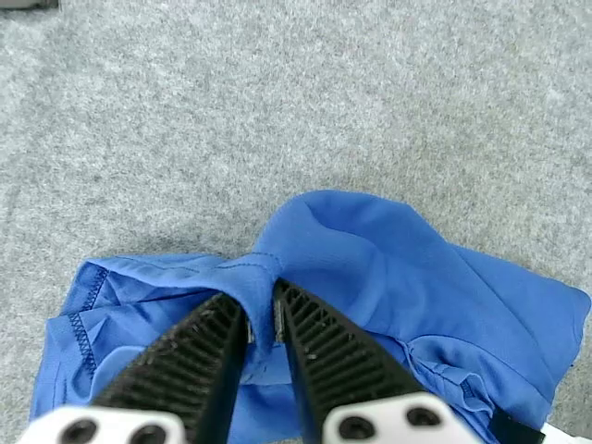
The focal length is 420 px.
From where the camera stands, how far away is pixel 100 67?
0.871 feet

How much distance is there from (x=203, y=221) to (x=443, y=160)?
0.175 meters

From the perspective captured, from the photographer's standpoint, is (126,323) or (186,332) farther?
(126,323)

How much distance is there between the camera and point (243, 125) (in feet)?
0.921

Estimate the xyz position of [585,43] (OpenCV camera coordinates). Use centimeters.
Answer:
(23.0, -13.3, 32.1)

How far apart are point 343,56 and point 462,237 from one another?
154 millimetres

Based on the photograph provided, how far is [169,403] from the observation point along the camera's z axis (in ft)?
0.265

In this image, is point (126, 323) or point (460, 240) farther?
point (460, 240)

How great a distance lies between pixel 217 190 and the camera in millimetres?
279

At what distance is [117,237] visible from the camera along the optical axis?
0.881ft

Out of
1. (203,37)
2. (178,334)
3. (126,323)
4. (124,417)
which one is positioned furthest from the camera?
(203,37)

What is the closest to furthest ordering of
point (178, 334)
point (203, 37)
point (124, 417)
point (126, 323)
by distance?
point (124, 417) → point (178, 334) → point (126, 323) → point (203, 37)

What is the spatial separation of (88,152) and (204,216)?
0.082 metres

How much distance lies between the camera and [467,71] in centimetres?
30.5

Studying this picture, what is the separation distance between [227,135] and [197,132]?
19mm

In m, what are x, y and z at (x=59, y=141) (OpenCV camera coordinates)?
(-0.140, -0.046, 0.262)

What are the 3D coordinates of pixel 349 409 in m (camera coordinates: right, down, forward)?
(0.011, 0.034, 0.075)

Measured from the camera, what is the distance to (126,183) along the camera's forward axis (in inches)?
10.59

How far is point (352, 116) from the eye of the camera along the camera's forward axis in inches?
11.52

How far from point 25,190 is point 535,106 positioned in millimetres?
356

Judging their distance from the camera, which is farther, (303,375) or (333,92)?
(333,92)

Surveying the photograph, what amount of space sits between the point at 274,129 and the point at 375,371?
217 millimetres

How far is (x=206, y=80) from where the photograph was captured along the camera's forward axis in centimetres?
27.7
